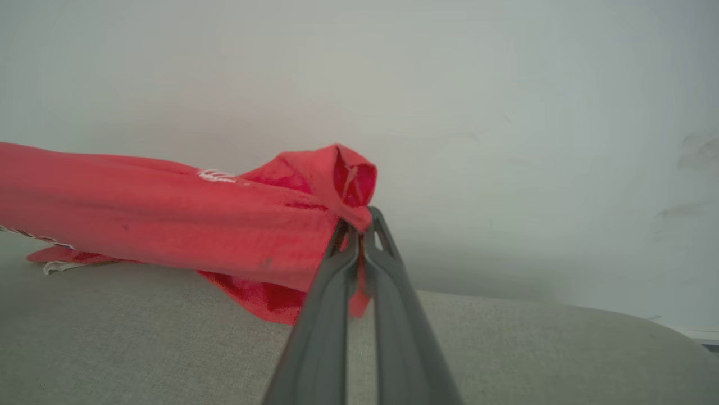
| the pale wall at (505, 113) depth (from camera) | 10.4 inches |
| point (597, 237) depth (from camera) | 13.7 inches |
| point (111, 178) depth (from camera) | 6.5 inches |
| point (655, 192) depth (from camera) | 11.5 inches |
| point (213, 25) depth (from camera) | 9.8 inches |
| point (169, 280) depth (from camera) | 11.4 inches |
